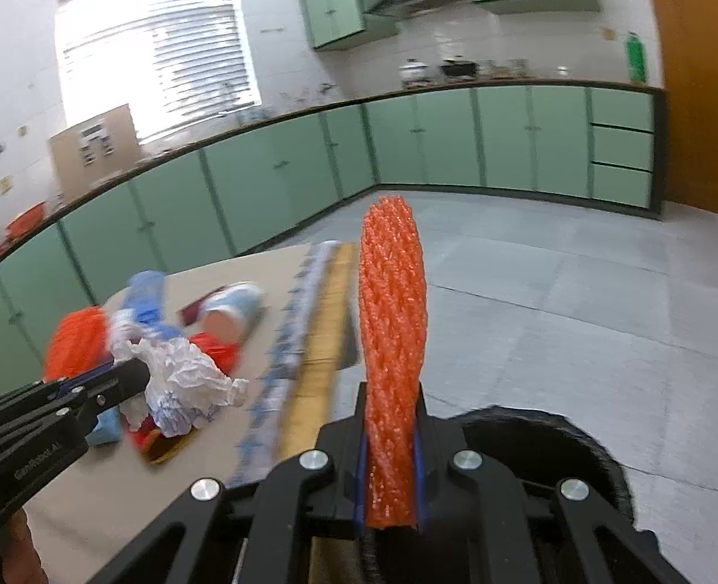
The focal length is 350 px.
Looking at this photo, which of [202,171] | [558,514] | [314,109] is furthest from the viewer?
[314,109]

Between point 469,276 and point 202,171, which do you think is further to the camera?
point 202,171

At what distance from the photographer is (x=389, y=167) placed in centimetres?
258.0

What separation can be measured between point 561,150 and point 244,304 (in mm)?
1990

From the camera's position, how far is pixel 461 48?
83.39 inches

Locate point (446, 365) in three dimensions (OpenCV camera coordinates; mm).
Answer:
(247, 208, 957)

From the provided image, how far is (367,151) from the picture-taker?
2.590 meters

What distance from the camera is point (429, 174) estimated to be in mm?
2377

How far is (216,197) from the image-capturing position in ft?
5.984

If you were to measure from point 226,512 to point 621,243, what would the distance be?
5.880ft

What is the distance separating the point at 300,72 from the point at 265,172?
4.067 feet

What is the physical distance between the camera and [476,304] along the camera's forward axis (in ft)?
3.840

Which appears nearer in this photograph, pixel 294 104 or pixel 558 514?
pixel 558 514

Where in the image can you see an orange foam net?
[392,346]

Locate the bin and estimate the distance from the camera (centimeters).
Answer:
[571, 449], 36.9 centimeters

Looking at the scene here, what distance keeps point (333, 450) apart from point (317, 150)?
239.5cm

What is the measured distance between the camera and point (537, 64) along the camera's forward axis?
1822 millimetres

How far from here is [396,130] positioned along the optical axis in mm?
2360

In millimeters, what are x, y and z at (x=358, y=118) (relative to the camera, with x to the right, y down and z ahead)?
(-25, -1323, 2439)
